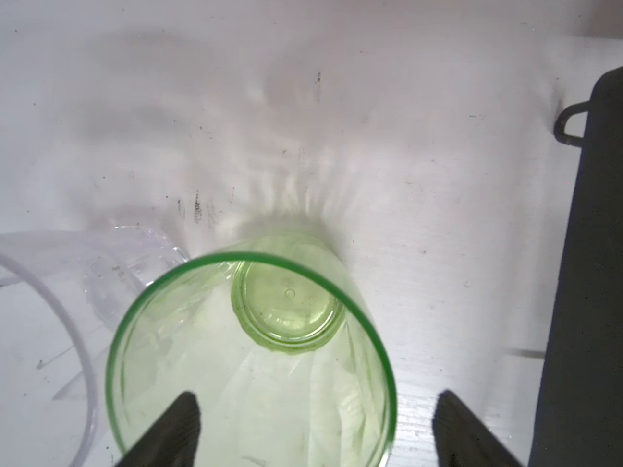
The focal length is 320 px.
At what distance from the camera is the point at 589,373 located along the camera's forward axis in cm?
12.8

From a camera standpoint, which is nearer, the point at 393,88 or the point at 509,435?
the point at 393,88

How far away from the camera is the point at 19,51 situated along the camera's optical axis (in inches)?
6.74

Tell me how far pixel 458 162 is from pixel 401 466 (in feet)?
0.546

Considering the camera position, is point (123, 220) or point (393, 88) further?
point (123, 220)

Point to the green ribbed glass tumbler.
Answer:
(249, 369)

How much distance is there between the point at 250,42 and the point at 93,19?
83 mm

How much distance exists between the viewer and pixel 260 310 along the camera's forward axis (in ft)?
0.608

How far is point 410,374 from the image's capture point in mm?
184

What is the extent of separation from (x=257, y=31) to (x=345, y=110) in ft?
0.189

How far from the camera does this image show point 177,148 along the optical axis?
0.568 ft

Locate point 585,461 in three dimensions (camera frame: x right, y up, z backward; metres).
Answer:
(0.106, -0.082, -0.127)

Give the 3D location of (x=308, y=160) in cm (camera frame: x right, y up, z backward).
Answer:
(-0.1, 3.6, -16.9)

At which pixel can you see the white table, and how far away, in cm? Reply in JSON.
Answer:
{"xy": [429, 190], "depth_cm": 16.6}

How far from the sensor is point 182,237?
182 mm

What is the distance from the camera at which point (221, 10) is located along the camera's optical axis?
0.524ft

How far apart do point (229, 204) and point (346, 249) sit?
6.8 centimetres

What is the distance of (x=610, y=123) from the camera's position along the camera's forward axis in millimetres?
122
